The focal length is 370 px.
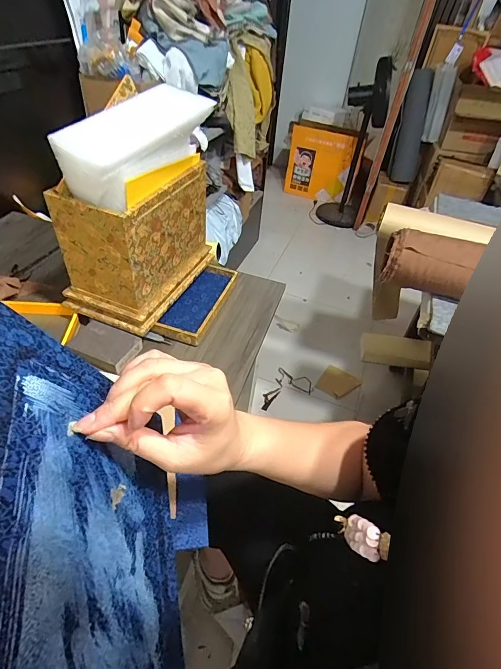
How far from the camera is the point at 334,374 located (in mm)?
1532

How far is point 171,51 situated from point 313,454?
1133mm

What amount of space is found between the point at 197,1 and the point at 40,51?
18.13 inches

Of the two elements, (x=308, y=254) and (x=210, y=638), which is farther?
(x=308, y=254)

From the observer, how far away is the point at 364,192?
218.0 centimetres

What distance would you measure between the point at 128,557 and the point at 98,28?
120.6 cm

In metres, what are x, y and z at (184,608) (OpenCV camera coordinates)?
(-0.171, 0.709, 0.947)

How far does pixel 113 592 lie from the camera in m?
0.22

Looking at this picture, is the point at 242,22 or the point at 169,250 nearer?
the point at 169,250

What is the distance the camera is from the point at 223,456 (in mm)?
282

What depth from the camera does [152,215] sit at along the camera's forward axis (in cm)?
53.8

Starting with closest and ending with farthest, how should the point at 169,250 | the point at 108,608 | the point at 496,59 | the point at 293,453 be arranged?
the point at 108,608 → the point at 293,453 → the point at 169,250 → the point at 496,59

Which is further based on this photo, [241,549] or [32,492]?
[241,549]

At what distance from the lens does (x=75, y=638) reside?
187 millimetres

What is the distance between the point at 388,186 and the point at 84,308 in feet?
6.55

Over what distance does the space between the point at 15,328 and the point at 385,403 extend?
147.6 cm

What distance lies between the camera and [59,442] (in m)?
0.23

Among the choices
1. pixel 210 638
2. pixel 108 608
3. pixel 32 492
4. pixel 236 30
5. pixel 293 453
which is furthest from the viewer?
pixel 236 30

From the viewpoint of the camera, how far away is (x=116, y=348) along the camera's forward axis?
1.927ft

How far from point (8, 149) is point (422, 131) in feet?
6.47

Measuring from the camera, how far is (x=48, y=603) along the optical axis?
0.589 ft

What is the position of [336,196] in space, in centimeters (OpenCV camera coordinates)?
(61.1, -98.2, 260.0)

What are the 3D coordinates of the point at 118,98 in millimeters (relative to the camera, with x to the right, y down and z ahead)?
(-198, -355, 550)
